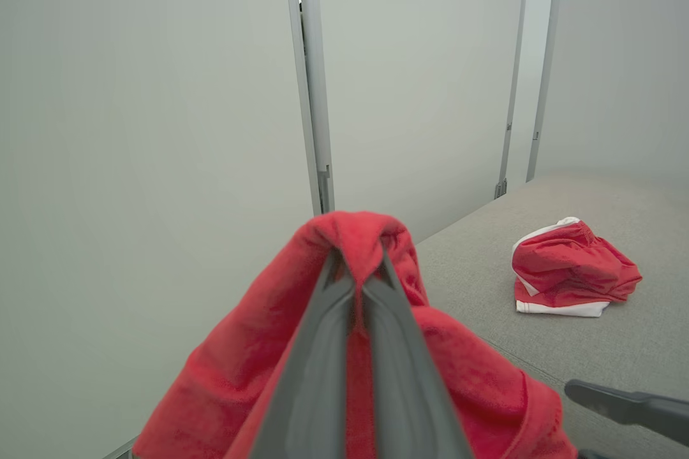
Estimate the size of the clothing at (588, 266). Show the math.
Actual size ≈ 18.4 cm
Endpoints: (511, 262), (637, 270)
Apparent size = √((637 - 511)² + (270 - 262)²) = 126 px
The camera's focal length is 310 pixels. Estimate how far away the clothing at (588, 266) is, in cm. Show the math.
Distance = focal length · actual size / apparent size = 310 · 18.4 / 126 = 45.3 cm
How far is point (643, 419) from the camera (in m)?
0.134
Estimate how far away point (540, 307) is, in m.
0.452
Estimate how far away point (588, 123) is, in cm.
118.8
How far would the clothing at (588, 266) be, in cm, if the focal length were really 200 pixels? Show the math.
Distance = focal length · actual size / apparent size = 200 · 18.4 / 126 = 29.2 cm
